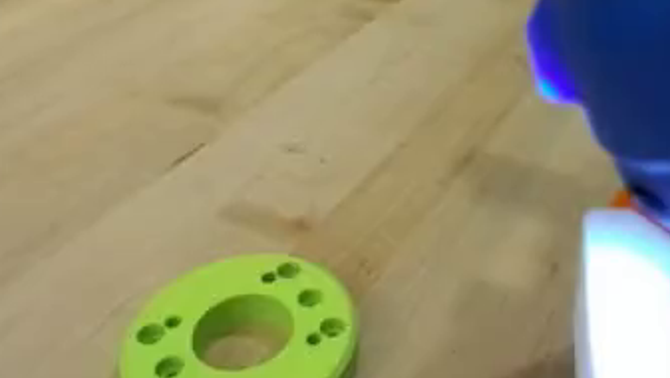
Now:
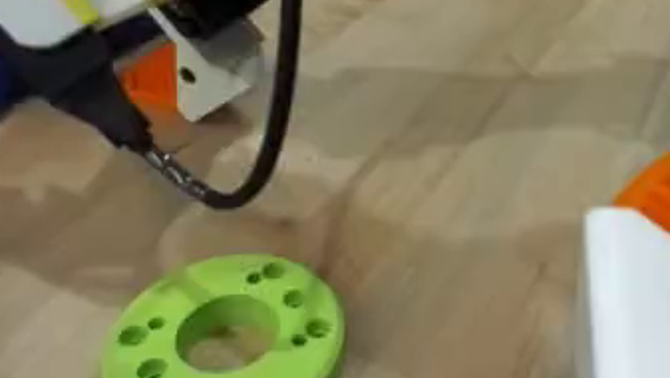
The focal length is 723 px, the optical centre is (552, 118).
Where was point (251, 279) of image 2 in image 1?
[266, 278]
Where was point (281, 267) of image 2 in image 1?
[296, 267]
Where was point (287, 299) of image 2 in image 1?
[302, 298]
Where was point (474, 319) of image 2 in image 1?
[486, 318]
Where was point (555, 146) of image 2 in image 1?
[567, 146]
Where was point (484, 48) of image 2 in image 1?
[496, 49]
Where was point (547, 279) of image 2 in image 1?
[560, 279]
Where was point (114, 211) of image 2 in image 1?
[131, 212]
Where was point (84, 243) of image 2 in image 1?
[102, 243]
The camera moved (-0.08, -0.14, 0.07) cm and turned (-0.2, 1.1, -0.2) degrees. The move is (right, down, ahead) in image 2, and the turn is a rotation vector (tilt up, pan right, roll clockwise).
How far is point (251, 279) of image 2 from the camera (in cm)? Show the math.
In image 1: (266, 278)
Lens distortion: small
Without the rotation = (266, 278) rotated by (0.2, -1.1, 0.2) degrees = (249, 276)
Shift in y = 276 - 279 = -3 px, too small to triangulate
Depth ≈ 32.0 cm
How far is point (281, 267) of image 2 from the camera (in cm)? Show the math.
In image 1: (296, 267)
Lens distortion: small
Without the rotation = (296, 267) rotated by (0.2, -1.1, 0.2) degrees = (280, 264)
Shift in y = 264 - 267 = -3 px, too small to triangulate
Depth ≈ 32.6 cm
